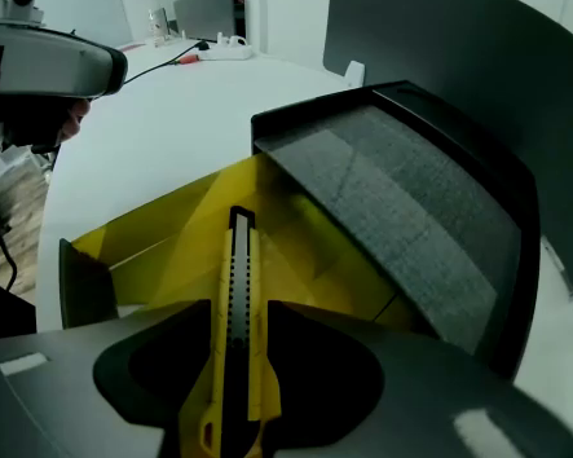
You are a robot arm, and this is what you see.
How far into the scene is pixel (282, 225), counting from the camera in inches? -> 6.4in.
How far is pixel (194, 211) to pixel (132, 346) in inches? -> 4.6in.
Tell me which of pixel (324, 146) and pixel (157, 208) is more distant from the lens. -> Pixel (324, 146).
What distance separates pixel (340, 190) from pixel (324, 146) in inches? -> 1.6in.
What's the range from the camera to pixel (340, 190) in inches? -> 4.5in.
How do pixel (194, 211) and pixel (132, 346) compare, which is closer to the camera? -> Pixel (132, 346).
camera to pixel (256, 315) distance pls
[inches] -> 4.8in.
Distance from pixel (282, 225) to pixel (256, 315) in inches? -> 2.8in.
